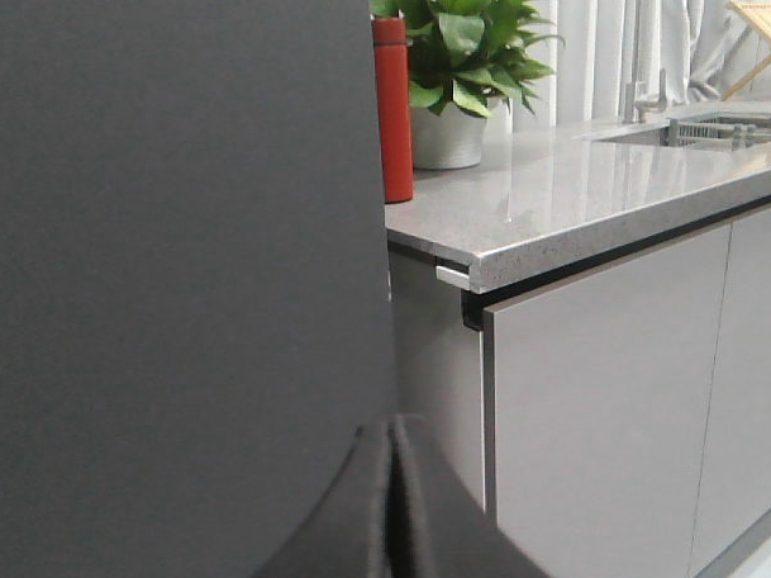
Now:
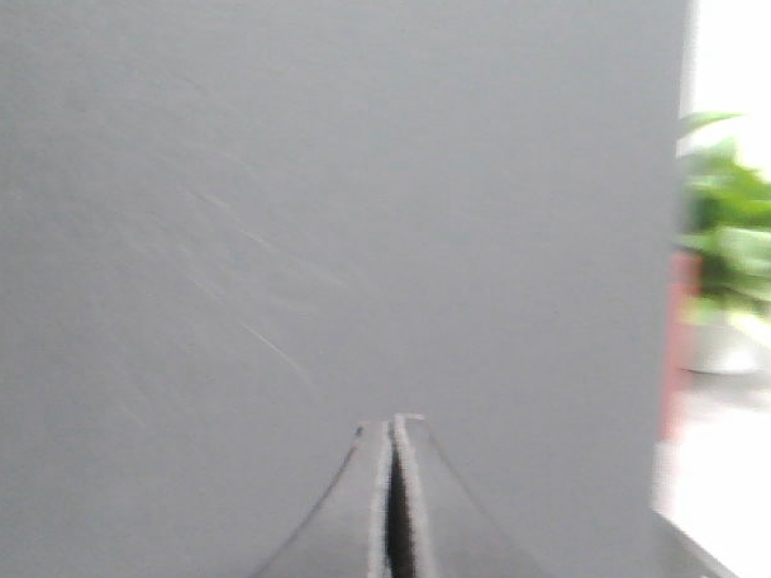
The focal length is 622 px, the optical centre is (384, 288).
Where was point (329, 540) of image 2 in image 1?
on the gripper
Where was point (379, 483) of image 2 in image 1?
on the gripper
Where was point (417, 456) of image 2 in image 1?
on the gripper
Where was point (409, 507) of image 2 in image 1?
on the gripper
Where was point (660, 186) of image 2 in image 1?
out of view
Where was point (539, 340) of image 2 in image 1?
out of view
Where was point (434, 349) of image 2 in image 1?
out of view
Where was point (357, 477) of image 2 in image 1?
on the gripper
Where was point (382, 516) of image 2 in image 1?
on the gripper
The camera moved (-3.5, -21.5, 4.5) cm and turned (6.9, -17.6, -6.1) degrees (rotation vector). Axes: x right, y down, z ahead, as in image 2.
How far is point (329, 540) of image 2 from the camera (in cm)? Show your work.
In image 1: it moves with the camera, so can't triangulate
Estimated depth ≈ 7.3 cm
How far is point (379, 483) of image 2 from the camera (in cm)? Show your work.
In image 1: it moves with the camera, so can't triangulate
Estimated depth ≈ 8.8 cm
